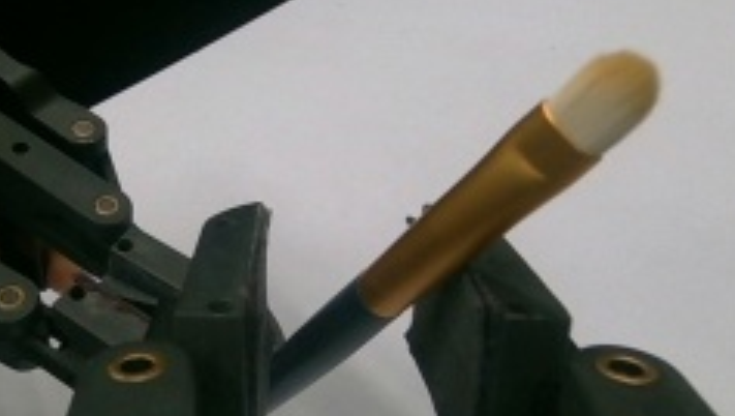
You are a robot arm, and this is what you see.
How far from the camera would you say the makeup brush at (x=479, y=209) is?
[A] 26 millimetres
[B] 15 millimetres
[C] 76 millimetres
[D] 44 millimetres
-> C
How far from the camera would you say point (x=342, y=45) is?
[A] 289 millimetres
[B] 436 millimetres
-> B
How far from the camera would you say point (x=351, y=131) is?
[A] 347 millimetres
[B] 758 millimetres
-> A
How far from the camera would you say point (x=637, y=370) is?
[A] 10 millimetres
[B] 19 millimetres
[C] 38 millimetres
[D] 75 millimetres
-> D
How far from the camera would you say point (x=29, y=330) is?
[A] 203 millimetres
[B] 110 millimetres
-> B
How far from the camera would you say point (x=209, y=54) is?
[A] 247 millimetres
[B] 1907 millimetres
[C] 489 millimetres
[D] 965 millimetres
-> C
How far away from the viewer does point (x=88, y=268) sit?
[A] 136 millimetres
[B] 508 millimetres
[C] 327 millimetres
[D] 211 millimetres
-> A
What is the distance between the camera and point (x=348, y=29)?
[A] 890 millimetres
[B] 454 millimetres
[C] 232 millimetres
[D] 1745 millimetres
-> B
